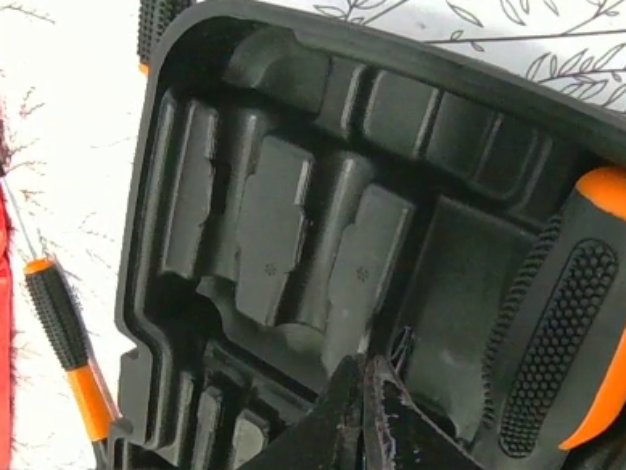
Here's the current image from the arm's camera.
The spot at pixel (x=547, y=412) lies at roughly 4.8 inches from the camera.
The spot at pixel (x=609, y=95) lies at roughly 5.2 inches from the camera.
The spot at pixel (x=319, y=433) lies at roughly 3.6 inches from the camera.
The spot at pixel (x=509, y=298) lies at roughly 5.0 inches from the camera.
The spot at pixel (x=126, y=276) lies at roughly 7.3 inches from the camera.
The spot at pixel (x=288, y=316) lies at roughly 6.8 inches from the camera.
